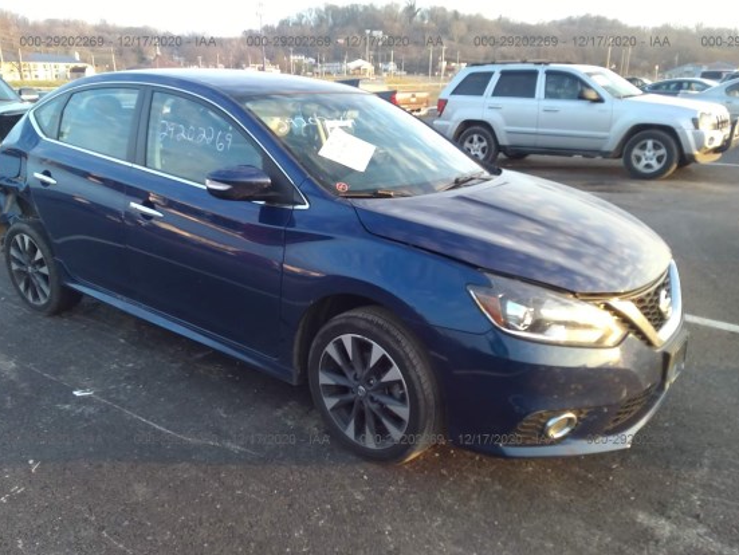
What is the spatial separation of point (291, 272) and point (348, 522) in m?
1.10

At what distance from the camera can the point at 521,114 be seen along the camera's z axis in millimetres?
11134

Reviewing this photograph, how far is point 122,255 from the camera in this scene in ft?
11.8

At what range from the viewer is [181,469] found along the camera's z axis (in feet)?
8.95

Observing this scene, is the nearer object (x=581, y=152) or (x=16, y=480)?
(x=16, y=480)

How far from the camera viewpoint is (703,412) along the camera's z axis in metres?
3.22

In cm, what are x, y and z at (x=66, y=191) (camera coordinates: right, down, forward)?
(-192, -55, 384)

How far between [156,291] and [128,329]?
0.92 metres

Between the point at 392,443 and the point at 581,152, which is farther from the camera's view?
the point at 581,152

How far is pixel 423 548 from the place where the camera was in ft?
7.56

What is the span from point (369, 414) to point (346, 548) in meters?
0.61

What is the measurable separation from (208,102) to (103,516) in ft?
6.79

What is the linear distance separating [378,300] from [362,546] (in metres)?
0.95

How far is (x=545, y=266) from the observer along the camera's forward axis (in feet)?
8.17

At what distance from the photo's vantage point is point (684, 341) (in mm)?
2859

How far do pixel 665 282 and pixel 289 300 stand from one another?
1.75 meters

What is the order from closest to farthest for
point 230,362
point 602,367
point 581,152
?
point 602,367, point 230,362, point 581,152

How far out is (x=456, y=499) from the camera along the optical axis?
258 cm

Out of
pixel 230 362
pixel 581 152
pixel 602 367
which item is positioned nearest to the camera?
pixel 602 367

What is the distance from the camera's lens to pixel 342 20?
203 ft

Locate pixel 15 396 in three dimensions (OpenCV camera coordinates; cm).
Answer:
(-195, 65, 333)

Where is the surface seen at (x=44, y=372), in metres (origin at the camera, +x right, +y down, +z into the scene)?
(-1.93, 0.56, 3.60)
